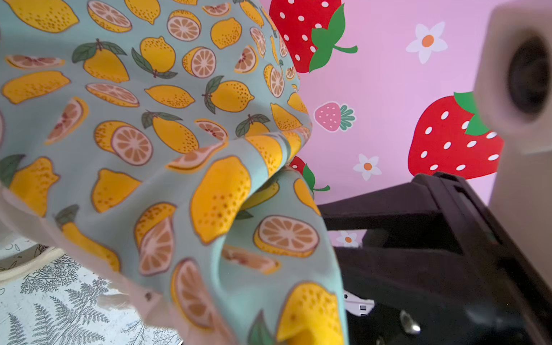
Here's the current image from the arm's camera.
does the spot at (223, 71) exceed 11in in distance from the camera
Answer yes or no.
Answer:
No.
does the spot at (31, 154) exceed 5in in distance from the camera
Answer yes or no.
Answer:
No.
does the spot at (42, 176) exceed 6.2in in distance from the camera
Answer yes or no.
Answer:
No.
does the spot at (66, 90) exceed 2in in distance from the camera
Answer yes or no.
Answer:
Yes.
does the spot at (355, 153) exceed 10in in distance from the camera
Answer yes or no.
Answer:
Yes.
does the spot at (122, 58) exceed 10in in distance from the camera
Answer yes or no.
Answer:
No.
